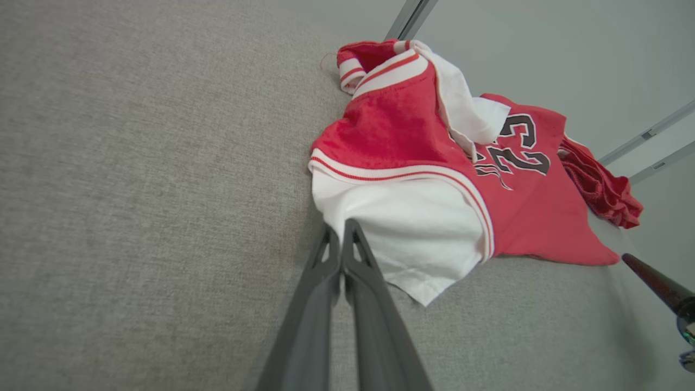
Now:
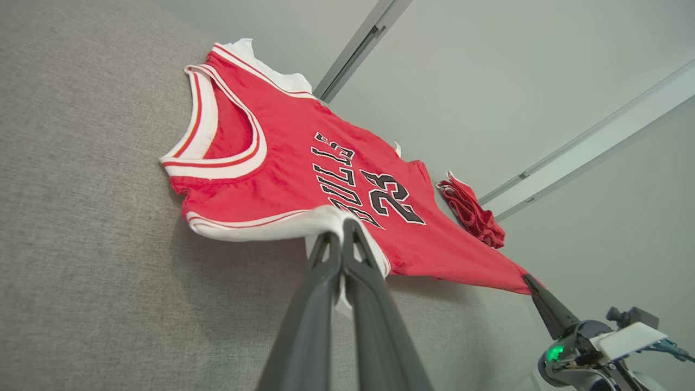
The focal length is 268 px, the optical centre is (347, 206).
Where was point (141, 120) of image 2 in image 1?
[162, 70]
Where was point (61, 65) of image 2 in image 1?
[71, 14]
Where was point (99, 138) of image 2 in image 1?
[105, 92]
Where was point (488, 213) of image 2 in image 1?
[623, 180]
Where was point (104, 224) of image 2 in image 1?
[100, 202]
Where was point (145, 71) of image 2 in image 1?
[172, 17]
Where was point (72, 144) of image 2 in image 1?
[70, 101]
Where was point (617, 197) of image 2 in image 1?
out of view
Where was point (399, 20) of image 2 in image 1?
out of view
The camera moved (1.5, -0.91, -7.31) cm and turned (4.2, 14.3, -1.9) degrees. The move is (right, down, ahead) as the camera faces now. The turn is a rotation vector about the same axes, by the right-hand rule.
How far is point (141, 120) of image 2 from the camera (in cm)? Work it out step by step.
In image 1: (162, 70)
Lens distortion: small
With the camera's turn undone = (162, 70) rotated by (-4.2, -14.3, 1.9) degrees = (57, 56)
Disparity in x = 57 - 141 = -84 px
Pixels from centre = 57 - 347 = -290 px
Depth = (focal length * move right - pixels from centre * move ahead) / disparity = (268 * 1.5 - (-290) * (-7.31)) / (-84) = (402 - 2119.9) / (-84) = -1717.9 / (-84) = 20.5 cm
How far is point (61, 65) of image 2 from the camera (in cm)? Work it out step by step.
In image 1: (71, 14)
Lens distortion: too large to triangulate
Depth ≈ 18.7 cm
